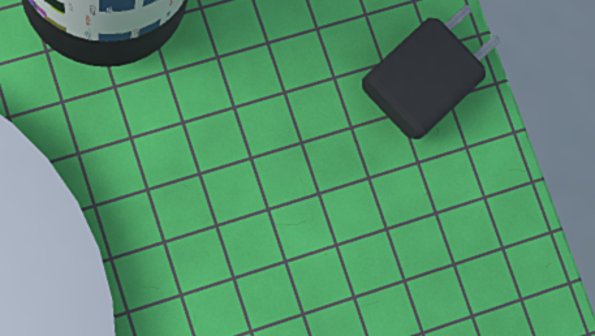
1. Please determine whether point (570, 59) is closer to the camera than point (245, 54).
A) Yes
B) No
B
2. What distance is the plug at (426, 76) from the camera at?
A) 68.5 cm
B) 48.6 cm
B
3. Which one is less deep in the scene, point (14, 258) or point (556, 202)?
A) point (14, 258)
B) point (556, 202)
A
